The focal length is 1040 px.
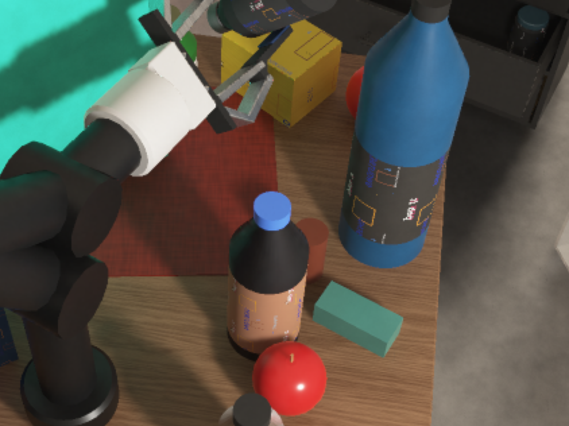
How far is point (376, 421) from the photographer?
93.9 cm

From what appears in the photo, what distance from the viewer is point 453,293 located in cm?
210.2

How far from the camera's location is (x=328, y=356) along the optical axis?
0.977 meters

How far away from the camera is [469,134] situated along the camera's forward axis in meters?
2.371

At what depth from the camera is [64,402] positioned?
2.908 feet

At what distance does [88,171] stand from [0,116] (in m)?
0.206

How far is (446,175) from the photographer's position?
7.516 feet

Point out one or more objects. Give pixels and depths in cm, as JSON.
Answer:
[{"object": "block", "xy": [357, 318], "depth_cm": 97.3}]

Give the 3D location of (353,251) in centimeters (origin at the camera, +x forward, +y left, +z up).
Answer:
(104.1, -6.9, -3.8)

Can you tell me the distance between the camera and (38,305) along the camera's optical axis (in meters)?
0.743

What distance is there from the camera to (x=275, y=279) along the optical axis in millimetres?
864

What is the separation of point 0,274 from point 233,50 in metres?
0.532

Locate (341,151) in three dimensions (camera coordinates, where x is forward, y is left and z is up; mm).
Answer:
(1135, -62, 66)
